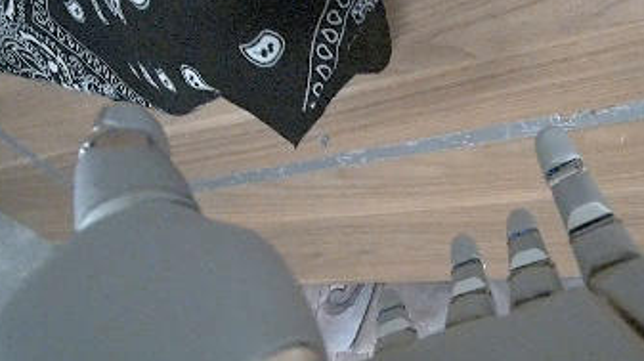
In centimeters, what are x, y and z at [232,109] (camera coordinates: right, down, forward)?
(-8.5, -6.3, 46.3)

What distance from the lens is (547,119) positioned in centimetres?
34.9

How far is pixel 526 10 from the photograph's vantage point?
0.952ft

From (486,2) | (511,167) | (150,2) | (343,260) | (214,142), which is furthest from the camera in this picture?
(343,260)

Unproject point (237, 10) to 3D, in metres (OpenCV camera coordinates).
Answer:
(-0.038, -0.075, 0.225)

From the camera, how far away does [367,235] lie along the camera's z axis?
1.871 feet

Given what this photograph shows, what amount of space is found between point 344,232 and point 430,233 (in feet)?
0.389

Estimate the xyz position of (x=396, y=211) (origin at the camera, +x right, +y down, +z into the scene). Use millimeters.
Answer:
(93, 35, 509)

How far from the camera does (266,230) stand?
2.069ft

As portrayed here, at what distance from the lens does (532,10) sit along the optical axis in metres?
0.289

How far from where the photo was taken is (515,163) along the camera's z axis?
39.6 cm

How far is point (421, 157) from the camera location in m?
0.430

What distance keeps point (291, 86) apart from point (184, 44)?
5.5 cm

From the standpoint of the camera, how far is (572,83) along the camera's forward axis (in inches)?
12.47

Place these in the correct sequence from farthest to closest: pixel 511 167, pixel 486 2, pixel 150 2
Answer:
pixel 511 167 → pixel 486 2 → pixel 150 2

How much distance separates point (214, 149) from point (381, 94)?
0.220 meters

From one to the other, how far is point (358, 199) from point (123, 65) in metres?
0.261

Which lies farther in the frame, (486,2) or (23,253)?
(23,253)

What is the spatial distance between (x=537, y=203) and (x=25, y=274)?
0.835 metres

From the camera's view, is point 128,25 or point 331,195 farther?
point 331,195

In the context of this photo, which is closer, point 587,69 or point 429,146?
point 587,69

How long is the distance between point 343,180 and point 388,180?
0.055 metres

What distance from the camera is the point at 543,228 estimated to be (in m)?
0.453
